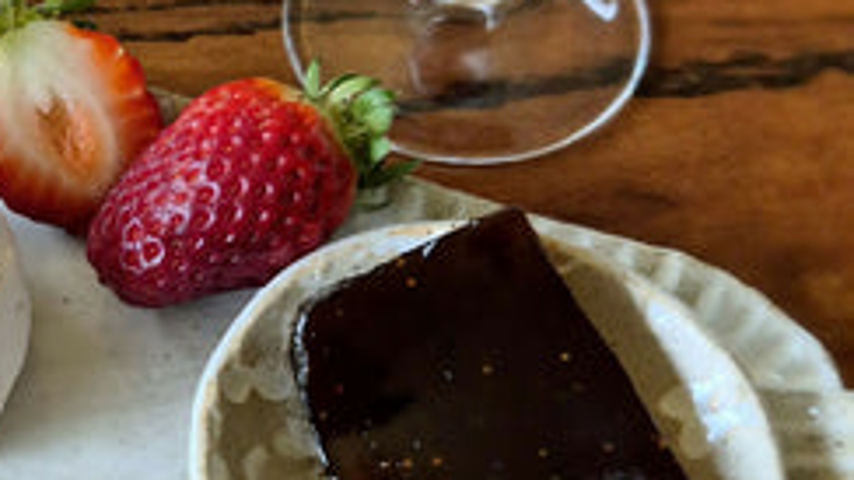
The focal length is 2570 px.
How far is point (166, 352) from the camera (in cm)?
44.3
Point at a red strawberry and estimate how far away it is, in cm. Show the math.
Position in the image: (239, 187)
Endpoints: (99, 271), (390, 99)
Apparent span = sqrt((390 - 99)^2 + (271 - 99)^2) = 338 px
Physical span ≈ 5.6 cm
Distance = focal length * physical span / apparent span = 2570 * 5.6 / 338 = 42.6 cm
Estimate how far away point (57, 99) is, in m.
0.439
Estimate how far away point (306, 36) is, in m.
0.483
